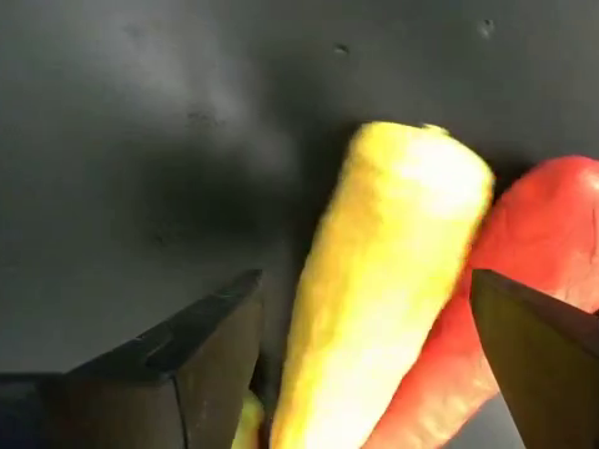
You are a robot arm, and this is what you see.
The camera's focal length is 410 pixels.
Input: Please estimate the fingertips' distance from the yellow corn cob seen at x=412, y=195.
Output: 1.1 inches, roughly.
